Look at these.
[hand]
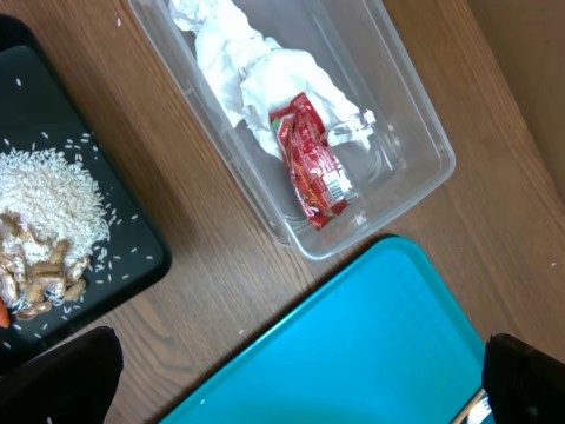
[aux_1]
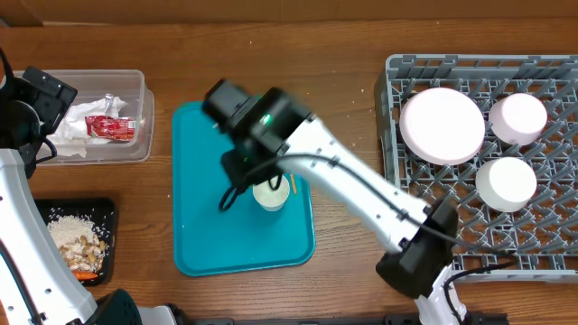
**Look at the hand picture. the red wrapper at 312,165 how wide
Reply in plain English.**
I'd put it at 51 mm.

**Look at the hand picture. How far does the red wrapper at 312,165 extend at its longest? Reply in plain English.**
124 mm or so.

